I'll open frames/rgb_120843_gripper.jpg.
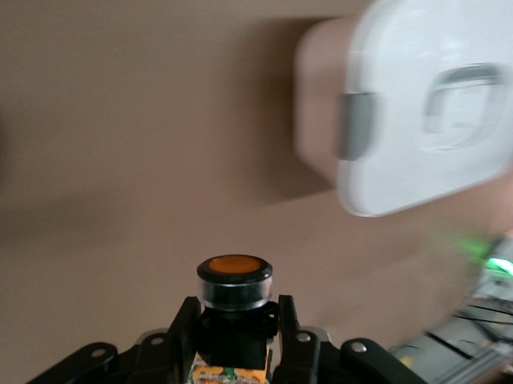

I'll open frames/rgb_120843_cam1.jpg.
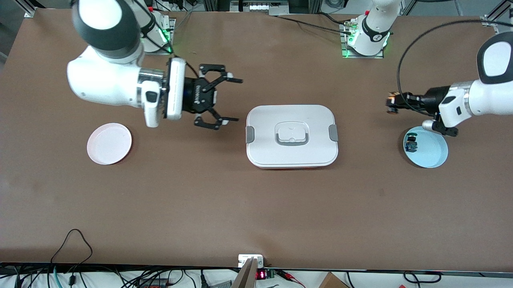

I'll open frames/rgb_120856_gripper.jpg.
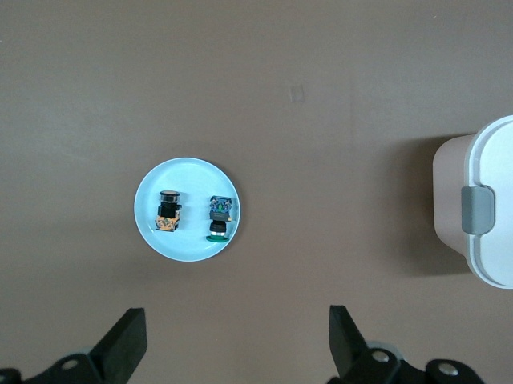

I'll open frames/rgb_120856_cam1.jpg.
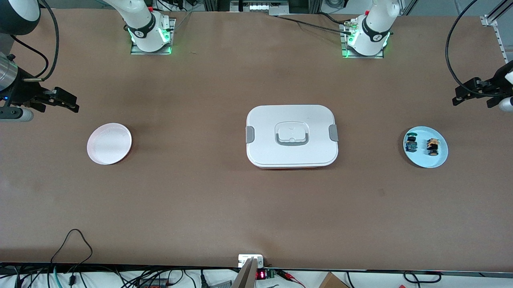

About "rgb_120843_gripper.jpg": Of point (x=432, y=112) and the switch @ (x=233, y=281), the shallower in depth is the switch @ (x=233, y=281).
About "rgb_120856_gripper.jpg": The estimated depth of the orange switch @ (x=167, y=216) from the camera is 0.526 m.
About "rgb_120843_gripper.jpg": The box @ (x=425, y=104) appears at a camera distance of 0.339 m.
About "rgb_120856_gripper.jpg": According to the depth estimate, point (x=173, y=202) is 0.525 m from the camera.
